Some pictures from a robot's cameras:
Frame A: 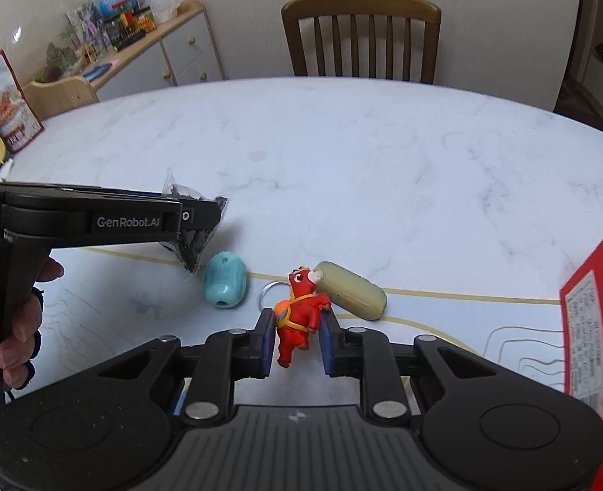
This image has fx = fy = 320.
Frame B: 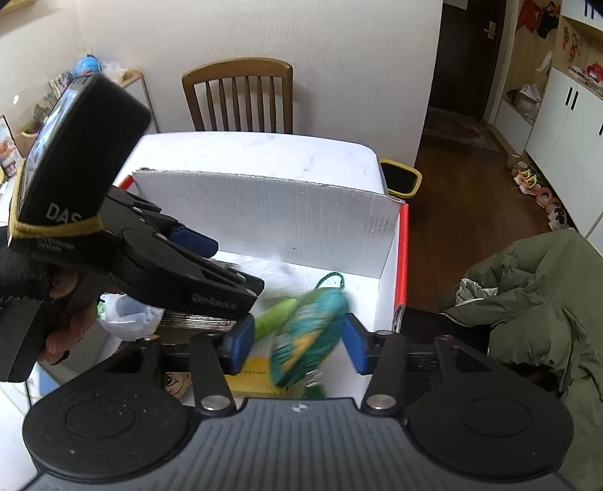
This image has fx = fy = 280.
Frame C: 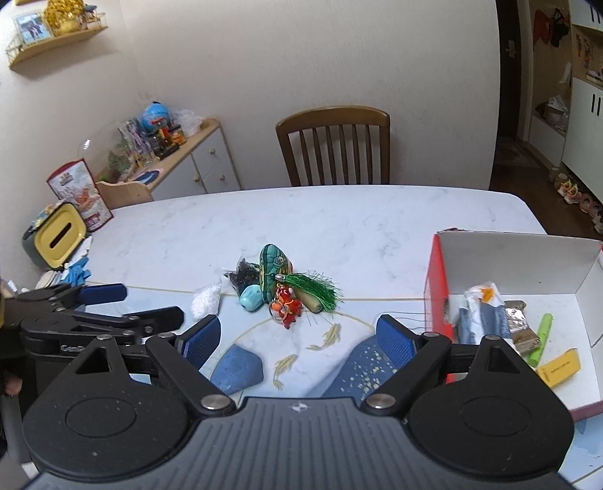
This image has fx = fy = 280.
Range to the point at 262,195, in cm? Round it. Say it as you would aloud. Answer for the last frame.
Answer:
sixty-three centimetres
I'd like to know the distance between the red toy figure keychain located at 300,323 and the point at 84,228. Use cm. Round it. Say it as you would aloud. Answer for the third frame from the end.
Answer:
ten centimetres
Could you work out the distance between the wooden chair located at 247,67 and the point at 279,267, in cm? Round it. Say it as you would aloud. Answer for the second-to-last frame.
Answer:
ninety-one centimetres
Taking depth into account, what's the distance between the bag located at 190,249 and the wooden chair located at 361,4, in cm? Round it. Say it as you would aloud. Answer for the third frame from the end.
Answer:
eighty-six centimetres
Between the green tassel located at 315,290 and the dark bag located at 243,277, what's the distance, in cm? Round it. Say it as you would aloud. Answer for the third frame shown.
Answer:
twelve centimetres
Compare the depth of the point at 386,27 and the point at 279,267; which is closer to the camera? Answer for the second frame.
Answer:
the point at 279,267
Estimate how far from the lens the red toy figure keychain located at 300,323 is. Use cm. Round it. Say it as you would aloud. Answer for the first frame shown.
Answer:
fourteen centimetres
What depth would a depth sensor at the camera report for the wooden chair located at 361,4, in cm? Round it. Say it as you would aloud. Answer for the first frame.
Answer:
sixty-nine centimetres
